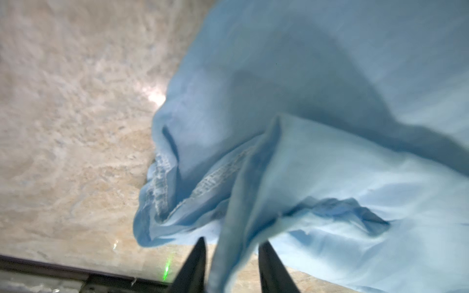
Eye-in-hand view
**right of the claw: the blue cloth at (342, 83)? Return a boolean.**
True

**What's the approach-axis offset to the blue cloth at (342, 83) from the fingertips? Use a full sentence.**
Along where the gripper points, the separation between its tips and the blue cloth at (342, 83) is 0.6cm.

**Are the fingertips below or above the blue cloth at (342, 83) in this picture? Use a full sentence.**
In the picture, the fingertips are below the blue cloth at (342, 83).

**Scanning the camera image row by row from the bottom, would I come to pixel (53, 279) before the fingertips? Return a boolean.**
True.

